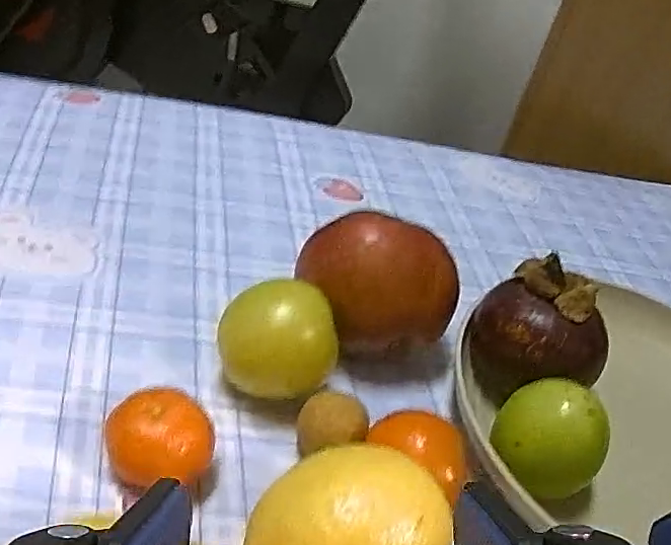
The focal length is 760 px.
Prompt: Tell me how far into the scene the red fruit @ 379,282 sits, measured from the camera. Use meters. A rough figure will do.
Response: 0.31 m

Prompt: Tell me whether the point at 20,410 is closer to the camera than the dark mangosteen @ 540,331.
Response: yes

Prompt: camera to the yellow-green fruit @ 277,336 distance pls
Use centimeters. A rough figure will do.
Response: 28 cm

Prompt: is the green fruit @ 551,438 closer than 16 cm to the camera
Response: no

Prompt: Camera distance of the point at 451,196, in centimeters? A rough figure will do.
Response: 50 cm

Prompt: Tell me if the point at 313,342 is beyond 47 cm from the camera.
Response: no

